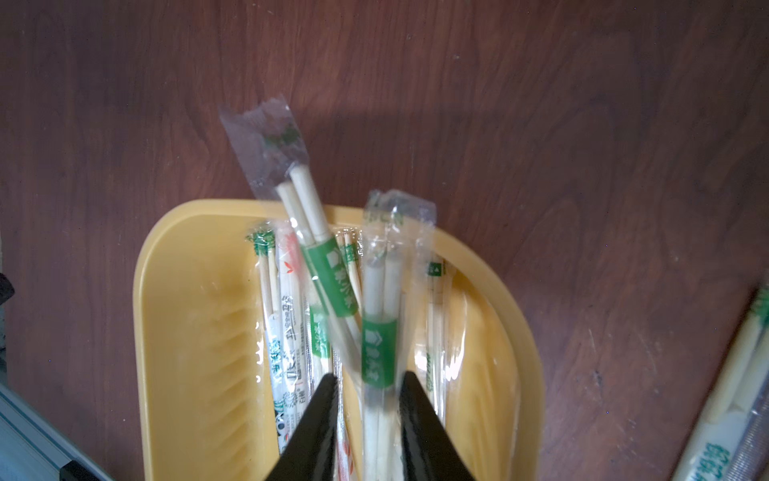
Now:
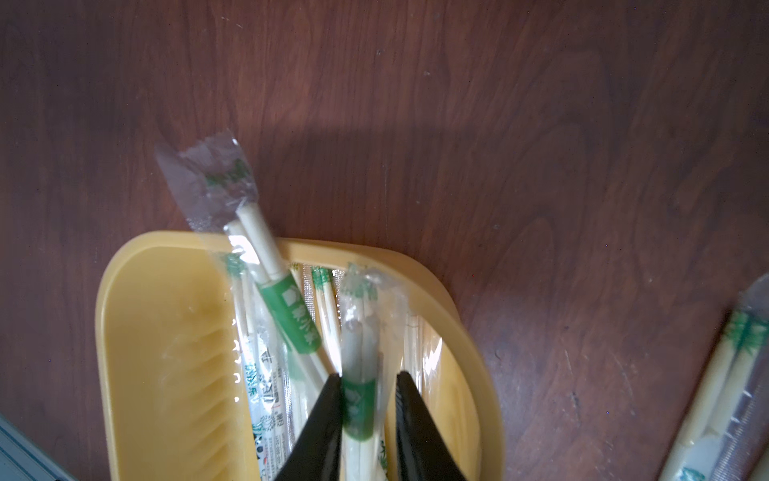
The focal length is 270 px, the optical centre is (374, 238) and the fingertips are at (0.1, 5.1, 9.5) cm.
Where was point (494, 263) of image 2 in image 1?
[520, 243]
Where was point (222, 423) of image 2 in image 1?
[243, 402]
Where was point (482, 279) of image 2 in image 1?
[506, 259]
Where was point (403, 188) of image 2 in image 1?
[430, 169]
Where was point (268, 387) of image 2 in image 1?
[292, 364]
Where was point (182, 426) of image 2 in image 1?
[205, 401]
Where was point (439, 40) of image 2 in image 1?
[469, 25]
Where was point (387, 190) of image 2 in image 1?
[414, 171]
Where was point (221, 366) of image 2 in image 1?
[243, 345]
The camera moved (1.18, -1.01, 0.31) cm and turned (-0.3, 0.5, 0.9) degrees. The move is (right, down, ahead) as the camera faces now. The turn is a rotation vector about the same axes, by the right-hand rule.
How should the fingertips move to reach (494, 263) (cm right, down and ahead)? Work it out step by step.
Match in image 1: (520, 243)
Lens distortion: small
Without the rotation = (520, 243) rotated by (0.3, -0.5, -0.9) degrees = (517, 239)
Parallax in y = 239 - 263 = -24 px
Pixels from centre = 239 - 238 = 1 px
Depth = (focal length * move down - pixels from centre * move ahead) / parallax = (270 * (-1.01) - 1 * 0.31) / (-24) = (-272.7 - 0.31) / (-24) = -273.01 / (-24) = 11.4 cm
Right of the camera = (x - centre x) * depth / focal length = (494 - 374) * 11.4 / 270 = 5.1 cm
Down from the camera = (y - centre y) * depth / focal length = (263 - 238) * 11.4 / 270 = 1.1 cm
From the fingertips = (right, down, depth) - fingertips = (5.1, 1.1, 11.4) - (0.1, 5.1, 9.5) = (5.0, -4.0, 1.9) cm
Would closing now pinch that exact spot? no
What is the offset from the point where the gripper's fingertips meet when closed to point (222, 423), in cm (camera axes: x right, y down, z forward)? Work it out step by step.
Match in image 1: (243, 402)
Lens distortion: small
Without the rotation = (243, 402) rotated by (0.3, -0.5, -0.9) degrees = (243, 403)
Parallax in x = 243 - 222 = 21 px
Pixels from centre = 243 - 374 = -131 px
Depth = (focal length * move right - pixels from centre * move ahead) / parallax = (270 * 1.18 - (-131) * 0.31) / 21 = (318.6 - (-40.61)) / 21 = 359.21 / 21 = 17.1 cm
Right of the camera ≈ -9.6 cm
Down from the camera ≈ 11.0 cm
From the fingertips = (right, down, depth) - fingertips = (-9.6, 11.0, 17.1) - (0.1, 5.1, 9.5) = (-9.7, 5.9, 7.6) cm
Would closing now pinch that exact spot? no
